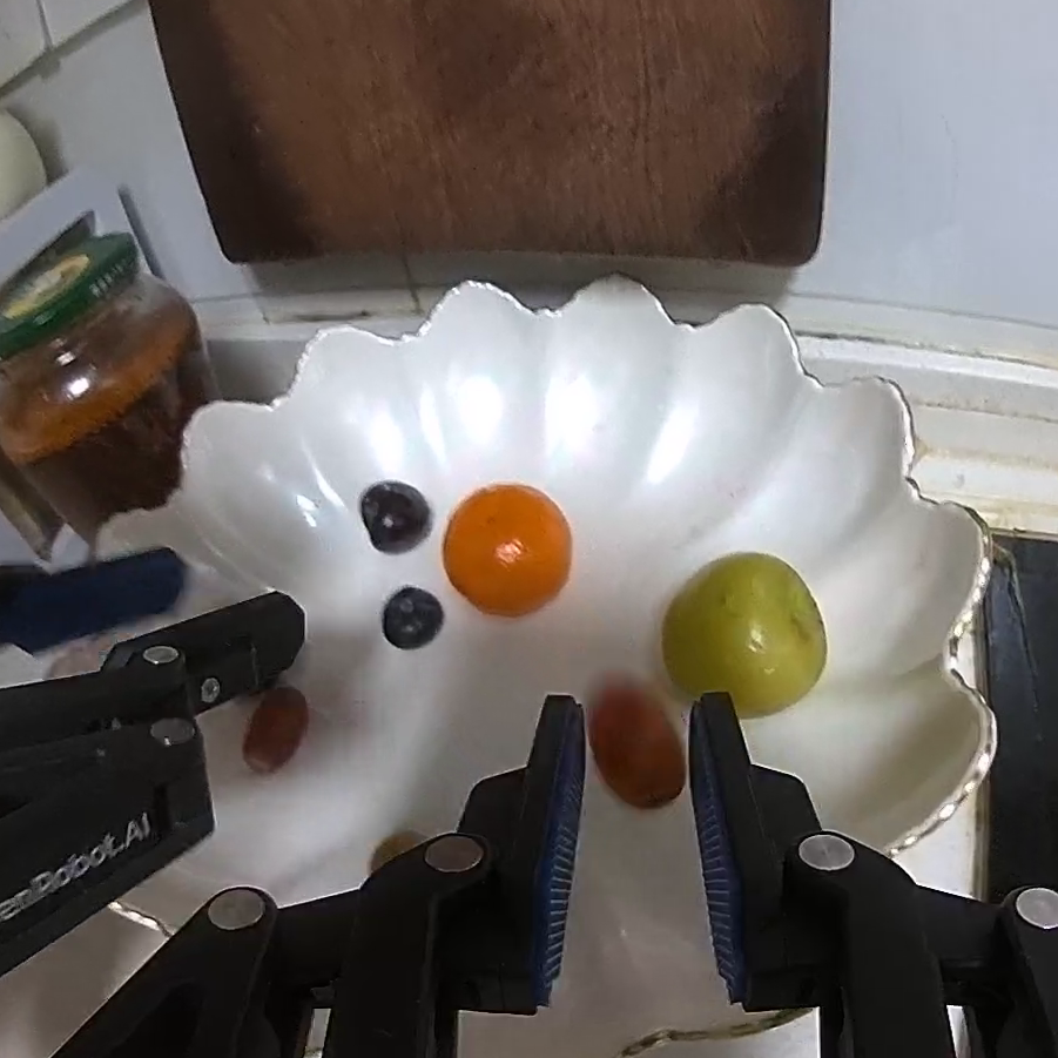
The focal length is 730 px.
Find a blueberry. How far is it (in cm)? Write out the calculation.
Position in the image: (392, 510)
Edges: (384, 481), (409, 550)
Apparent size = sqrt((409 - 384)**2 + (550 - 481)**2) = 73 px
Real size ~ 2.8 cm
Depth = focal length * real size / apparent size = 730 * 2.8 / 73 = 28.0 cm
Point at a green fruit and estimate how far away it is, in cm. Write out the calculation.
Position in the image: (745, 632)
Edges: (663, 663), (818, 611)
Apparent size = sqrt((818 - 663)**2 + (663 - 611)**2) = 163 px
Real size ~ 4.6 cm
Depth = focal length * real size / apparent size = 730 * 4.6 / 163 = 20.6 cm
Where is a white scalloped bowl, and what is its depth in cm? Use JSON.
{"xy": [680, 446], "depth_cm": 28.2}
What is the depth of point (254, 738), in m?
0.207
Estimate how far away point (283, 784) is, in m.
0.205
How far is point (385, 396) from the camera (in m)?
0.283
